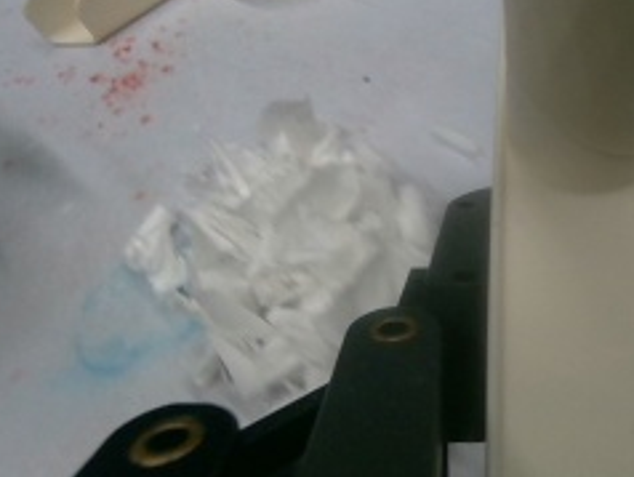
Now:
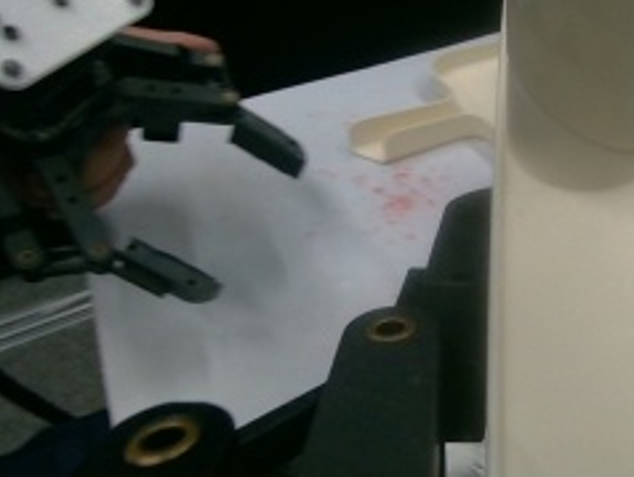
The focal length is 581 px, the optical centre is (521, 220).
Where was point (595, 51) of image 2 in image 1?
moved
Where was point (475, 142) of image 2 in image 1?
out of view
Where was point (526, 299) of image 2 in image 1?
moved
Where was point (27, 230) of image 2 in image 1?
out of view
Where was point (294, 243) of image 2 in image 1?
out of view
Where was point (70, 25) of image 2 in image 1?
out of view
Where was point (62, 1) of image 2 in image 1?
out of view
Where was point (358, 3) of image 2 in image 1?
out of view
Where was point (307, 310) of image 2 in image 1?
[21, 256]
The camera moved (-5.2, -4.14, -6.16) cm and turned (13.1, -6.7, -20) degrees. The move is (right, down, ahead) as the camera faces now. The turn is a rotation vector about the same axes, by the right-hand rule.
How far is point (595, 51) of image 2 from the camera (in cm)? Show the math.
In image 1: it moved, so can't triangulate
Depth ≈ 8.1 cm
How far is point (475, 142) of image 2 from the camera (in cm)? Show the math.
In image 1: out of view, so can't triangulate
Depth ≈ 40.7 cm
